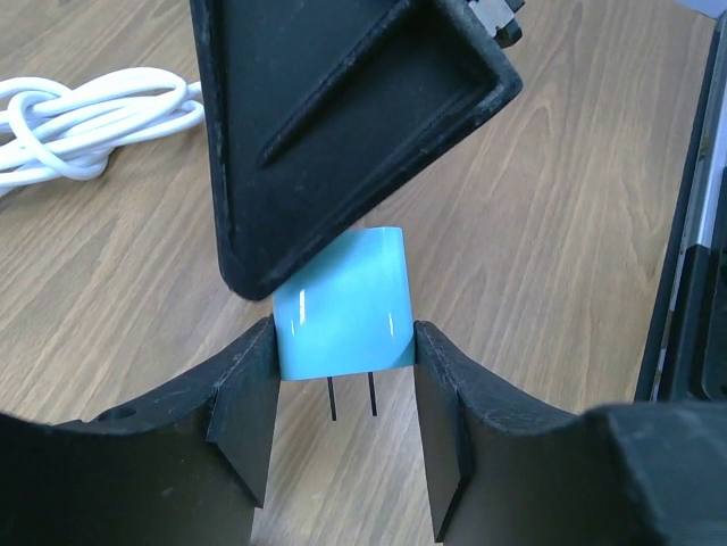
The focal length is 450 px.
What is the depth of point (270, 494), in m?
0.218
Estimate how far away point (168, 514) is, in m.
0.064
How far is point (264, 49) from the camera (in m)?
0.090
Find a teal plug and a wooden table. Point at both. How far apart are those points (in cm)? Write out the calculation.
Teal plug: pixel (344, 303), depth ≈ 12.8 cm
Wooden table: pixel (546, 228), depth ≈ 29.7 cm
Offset across the image ≈ 13.4 cm
Depth offset = 29.7 − 12.8 = 16.9 cm
Distance = √(offset across the image² + depth offset²) = √(13.4² + 16.9²) = 21.6 cm
